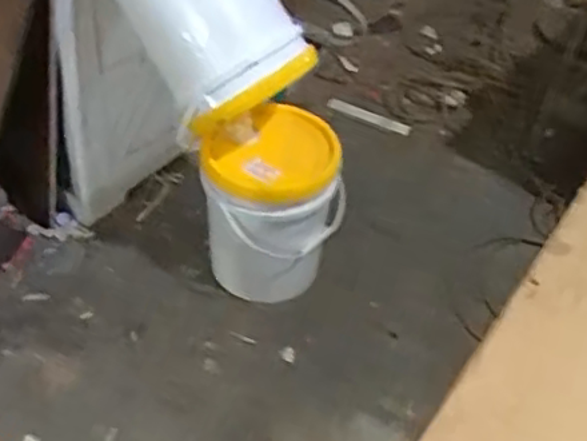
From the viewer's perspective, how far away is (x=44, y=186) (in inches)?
73.30

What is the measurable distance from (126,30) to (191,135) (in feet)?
0.836

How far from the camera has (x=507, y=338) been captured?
0.702 meters

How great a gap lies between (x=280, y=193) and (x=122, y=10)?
1.625 feet

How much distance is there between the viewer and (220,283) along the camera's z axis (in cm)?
183.9

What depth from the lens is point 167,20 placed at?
1.548 meters

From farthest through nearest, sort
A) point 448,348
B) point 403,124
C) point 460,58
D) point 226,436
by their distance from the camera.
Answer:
point 460,58, point 403,124, point 448,348, point 226,436

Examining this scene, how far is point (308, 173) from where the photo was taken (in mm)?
1565

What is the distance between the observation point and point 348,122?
7.293 feet

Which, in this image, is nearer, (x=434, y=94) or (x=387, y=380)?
(x=387, y=380)

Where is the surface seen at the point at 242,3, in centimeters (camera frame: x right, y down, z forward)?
(-10.0, -42.4, 147.8)

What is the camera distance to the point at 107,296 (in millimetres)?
1753

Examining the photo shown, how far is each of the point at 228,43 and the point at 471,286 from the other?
80.5 cm

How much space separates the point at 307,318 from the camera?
5.700 ft

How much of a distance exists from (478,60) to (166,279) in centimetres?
124.2

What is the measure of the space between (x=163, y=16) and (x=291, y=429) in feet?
2.893

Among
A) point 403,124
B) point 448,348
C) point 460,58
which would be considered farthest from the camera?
point 460,58

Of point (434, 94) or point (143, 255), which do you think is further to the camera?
point (434, 94)

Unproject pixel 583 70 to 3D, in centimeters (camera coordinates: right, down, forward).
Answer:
(85.7, -44.3, 221.8)

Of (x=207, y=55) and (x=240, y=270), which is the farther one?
(x=240, y=270)

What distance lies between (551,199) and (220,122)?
3.249ft

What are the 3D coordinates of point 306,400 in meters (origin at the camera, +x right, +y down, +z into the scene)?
(0.027, 0.378, 1.592)

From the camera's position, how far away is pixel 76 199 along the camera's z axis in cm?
193.2
